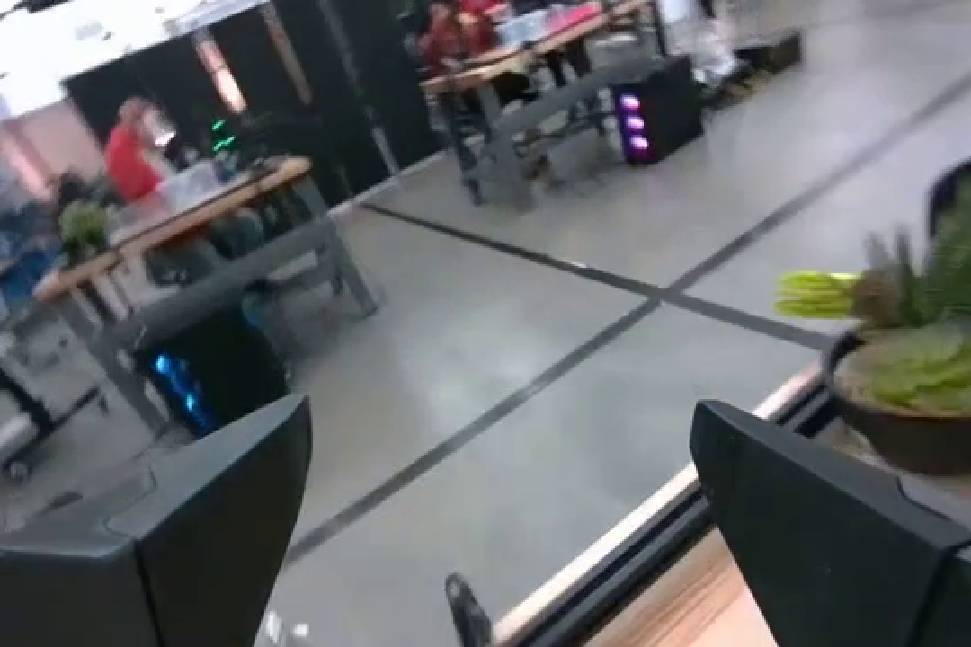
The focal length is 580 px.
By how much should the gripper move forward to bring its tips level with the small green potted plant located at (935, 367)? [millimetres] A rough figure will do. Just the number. 178
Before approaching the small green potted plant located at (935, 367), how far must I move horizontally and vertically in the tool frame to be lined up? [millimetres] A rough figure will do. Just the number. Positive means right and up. (+235, -65)
